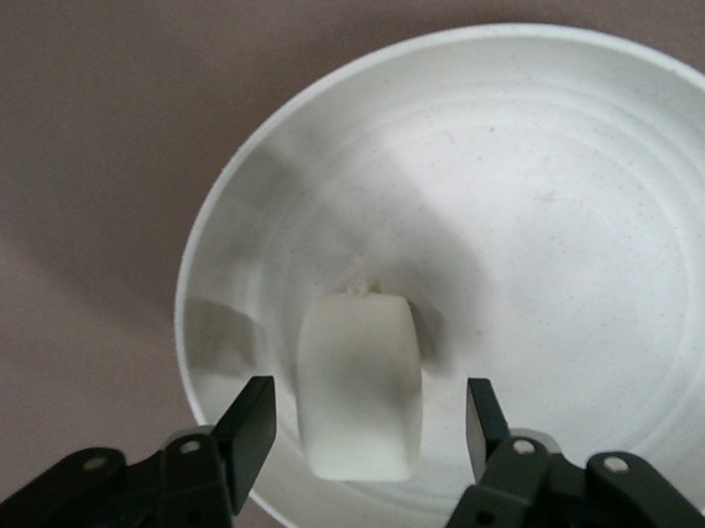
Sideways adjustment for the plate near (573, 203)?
0.07 meters right

